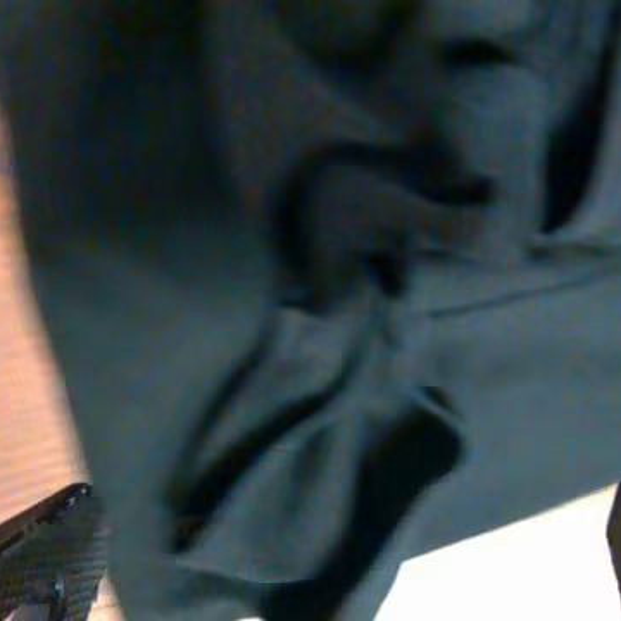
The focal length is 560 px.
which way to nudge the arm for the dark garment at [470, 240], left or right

Right.

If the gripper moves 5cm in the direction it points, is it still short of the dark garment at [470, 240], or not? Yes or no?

Yes.

